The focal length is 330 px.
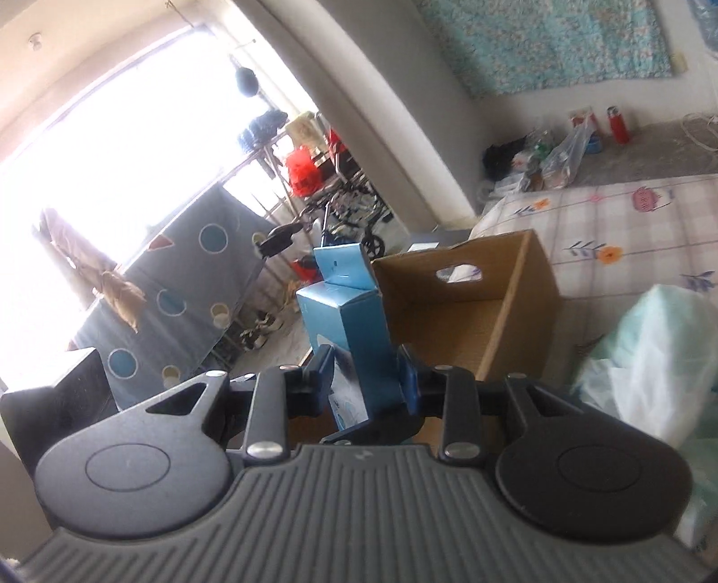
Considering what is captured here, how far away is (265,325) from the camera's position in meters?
2.499

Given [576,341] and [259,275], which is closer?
[576,341]

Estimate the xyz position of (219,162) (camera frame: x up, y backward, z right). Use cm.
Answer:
(94.0, -250.9, -121.8)

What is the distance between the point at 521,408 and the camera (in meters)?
0.069

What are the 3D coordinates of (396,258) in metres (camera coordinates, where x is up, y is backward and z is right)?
(0.028, -0.597, 0.054)

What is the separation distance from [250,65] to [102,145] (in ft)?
4.936

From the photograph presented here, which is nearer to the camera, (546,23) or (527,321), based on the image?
(527,321)

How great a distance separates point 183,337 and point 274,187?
1.465m

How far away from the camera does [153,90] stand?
2.107 m

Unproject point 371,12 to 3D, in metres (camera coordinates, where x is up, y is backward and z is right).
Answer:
(1.403, -1.393, 0.030)

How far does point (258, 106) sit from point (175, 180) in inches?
41.11

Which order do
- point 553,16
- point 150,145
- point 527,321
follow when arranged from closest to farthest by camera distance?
point 527,321
point 553,16
point 150,145

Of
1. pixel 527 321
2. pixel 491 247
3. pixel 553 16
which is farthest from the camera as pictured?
pixel 553 16

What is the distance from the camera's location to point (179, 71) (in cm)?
221.5

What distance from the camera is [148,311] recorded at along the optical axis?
6.768 ft

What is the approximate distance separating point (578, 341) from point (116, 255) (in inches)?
108.36

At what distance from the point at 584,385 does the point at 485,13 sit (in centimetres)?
191.2

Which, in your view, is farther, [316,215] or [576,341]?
[316,215]

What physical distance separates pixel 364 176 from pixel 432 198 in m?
0.482

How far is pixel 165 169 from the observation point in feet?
7.391

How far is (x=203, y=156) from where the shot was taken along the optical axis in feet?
7.957

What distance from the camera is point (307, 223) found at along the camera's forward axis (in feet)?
7.569

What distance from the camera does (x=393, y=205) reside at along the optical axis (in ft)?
6.296
